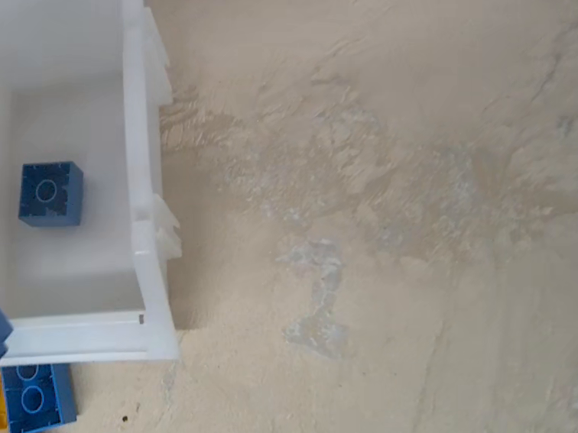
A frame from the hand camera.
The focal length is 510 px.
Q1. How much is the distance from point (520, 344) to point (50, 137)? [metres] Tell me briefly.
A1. Point (520, 344) and point (50, 137) are 0.274 metres apart.

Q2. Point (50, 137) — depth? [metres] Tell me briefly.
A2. Seen from the camera, point (50, 137) lies at a depth of 0.304 metres.

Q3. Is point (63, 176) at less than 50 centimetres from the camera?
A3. yes

